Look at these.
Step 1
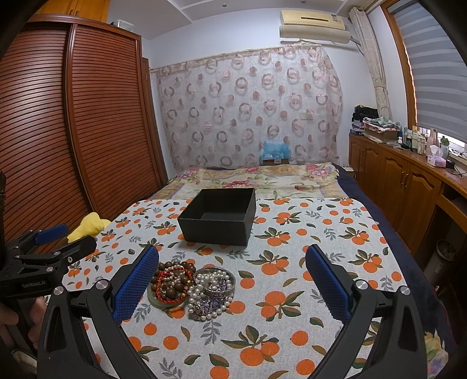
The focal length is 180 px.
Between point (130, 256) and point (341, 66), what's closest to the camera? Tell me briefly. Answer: Point (130, 256) is closer to the camera.
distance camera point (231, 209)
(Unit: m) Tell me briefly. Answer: I'd say 0.425 m.
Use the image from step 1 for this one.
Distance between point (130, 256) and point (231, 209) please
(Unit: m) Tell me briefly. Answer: Looks like 0.255 m.
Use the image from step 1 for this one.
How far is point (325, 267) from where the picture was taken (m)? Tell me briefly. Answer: Around 0.081 m.
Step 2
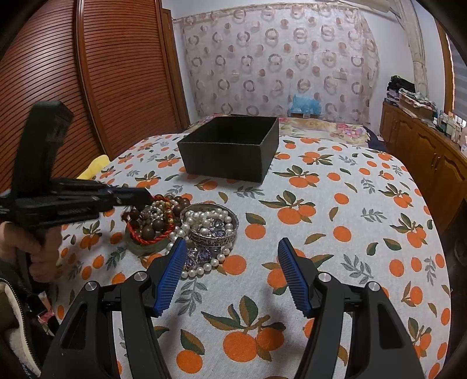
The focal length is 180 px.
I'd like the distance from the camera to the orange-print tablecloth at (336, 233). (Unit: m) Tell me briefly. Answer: The orange-print tablecloth at (336, 233) sits about 0.163 m away.
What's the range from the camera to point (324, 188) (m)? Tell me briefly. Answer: About 0.217 m.
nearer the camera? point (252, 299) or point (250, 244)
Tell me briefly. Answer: The nearer one is point (252, 299).
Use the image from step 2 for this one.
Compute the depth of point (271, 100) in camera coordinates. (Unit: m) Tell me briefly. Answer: I'd estimate 1.868 m.
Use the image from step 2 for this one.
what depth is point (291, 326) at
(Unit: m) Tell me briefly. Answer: Estimated at 0.105 m.
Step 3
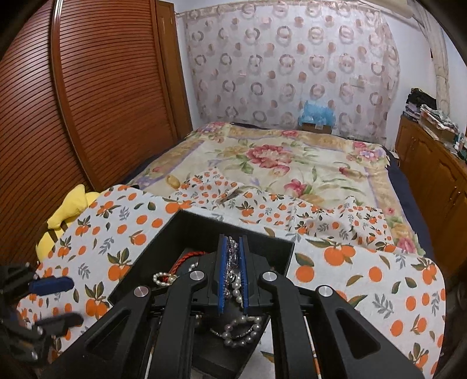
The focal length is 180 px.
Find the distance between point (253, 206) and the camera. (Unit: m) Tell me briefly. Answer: About 0.641 m from the camera.
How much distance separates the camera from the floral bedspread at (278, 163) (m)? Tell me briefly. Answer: Its depth is about 0.897 m.
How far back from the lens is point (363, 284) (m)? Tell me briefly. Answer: 0.147 m.
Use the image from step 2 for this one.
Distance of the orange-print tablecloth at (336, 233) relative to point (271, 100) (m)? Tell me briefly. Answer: roughly 2.100 m
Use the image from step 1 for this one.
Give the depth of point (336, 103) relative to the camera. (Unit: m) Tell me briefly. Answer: 1.681 m.
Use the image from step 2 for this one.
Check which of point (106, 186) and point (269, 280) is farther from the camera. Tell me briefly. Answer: That's point (106, 186).
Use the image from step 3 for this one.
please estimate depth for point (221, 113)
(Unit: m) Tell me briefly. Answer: 1.992 m or so.
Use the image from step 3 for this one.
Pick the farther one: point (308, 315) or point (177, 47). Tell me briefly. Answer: Point (177, 47) is farther.
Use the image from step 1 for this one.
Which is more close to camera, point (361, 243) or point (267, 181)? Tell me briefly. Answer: Should be point (361, 243).
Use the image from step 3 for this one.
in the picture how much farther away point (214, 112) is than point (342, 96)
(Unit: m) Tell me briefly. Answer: 0.669 m.
